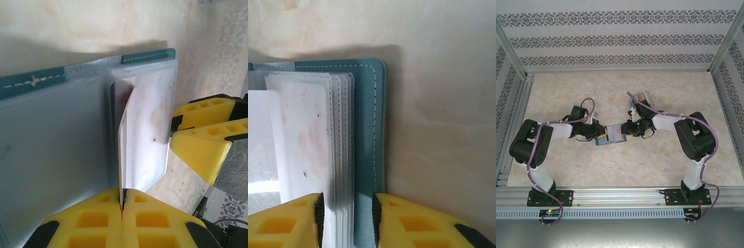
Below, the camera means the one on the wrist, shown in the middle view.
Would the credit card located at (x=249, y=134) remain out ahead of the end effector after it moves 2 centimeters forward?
yes
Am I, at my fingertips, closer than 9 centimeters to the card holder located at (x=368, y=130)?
yes
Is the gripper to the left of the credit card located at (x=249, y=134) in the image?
no
